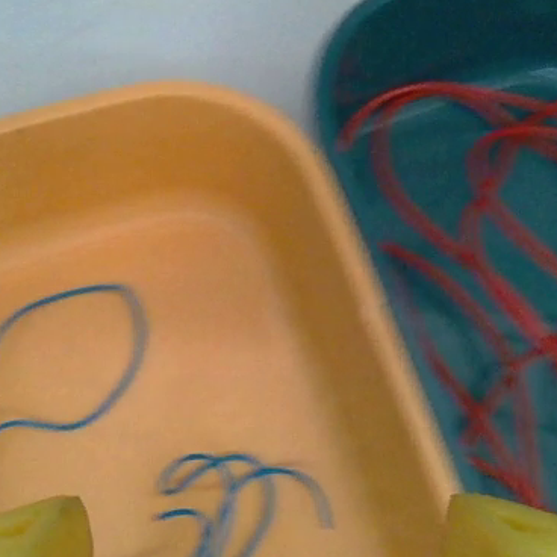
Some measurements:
The forward offset of the shallow orange plastic tray seen at (180, 192) from the gripper's fingertips along the approach axis is 15.7 cm.
In the wrist view, the vertical jog that puts the tool tip in line with the shallow orange plastic tray seen at (180, 192) is 1.1 cm up.
The shallow orange plastic tray seen at (180, 192) lies to the gripper's left.
